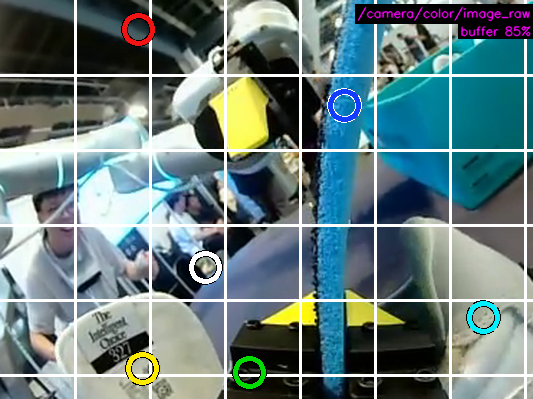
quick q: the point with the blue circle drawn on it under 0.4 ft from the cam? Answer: Yes
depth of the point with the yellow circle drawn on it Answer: That's 0.4 ft.
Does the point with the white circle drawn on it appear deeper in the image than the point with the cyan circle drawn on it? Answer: Yes
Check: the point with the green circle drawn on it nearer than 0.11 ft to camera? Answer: No
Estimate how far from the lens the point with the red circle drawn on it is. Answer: The point with the red circle drawn on it sits about 16.6 ft away.
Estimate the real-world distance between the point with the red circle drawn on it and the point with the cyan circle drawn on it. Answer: I'd say 21.8 ft.
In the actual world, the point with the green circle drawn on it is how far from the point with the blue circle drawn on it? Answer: They're about 0.2 ft apart.
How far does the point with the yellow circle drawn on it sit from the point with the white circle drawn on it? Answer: Around 13.0 ft, point to point.
